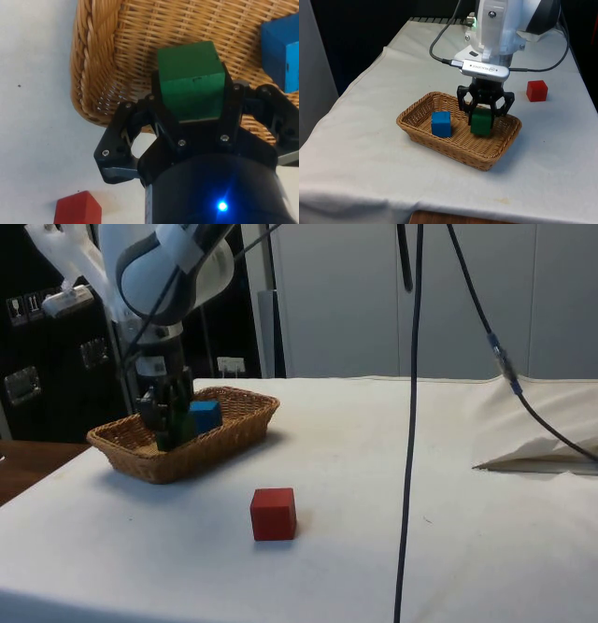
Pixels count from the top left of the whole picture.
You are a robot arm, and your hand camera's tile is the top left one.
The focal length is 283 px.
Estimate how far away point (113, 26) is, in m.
0.248
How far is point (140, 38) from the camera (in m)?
0.268
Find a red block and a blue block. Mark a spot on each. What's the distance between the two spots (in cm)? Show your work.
Red block: at (78, 210), depth ≈ 39.4 cm
Blue block: at (282, 46), depth ≈ 23.6 cm
Difference in the image plane ≈ 27.9 cm
Depth difference = 39.4 - 23.6 = 15.8 cm
Distance = √(difference in the image plane² + depth difference²) = √(27.9² + 15.8²) = 32.1 cm
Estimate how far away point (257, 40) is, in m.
0.278
